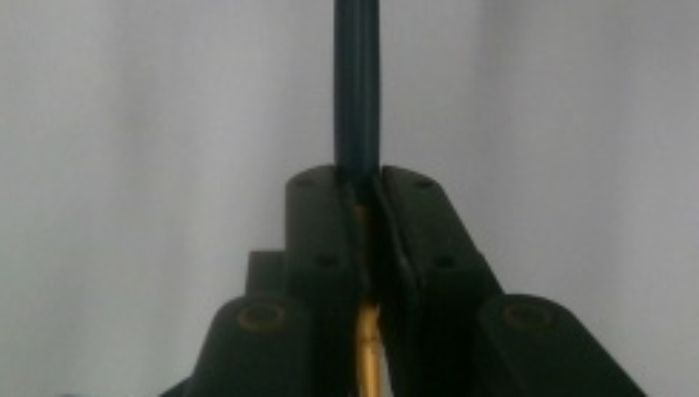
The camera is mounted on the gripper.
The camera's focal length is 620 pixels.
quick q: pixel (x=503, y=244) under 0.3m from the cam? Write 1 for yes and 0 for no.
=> 1
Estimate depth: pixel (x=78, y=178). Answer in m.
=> 0.152
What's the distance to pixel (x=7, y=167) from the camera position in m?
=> 0.148
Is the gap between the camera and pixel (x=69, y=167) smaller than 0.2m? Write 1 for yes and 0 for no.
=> 1
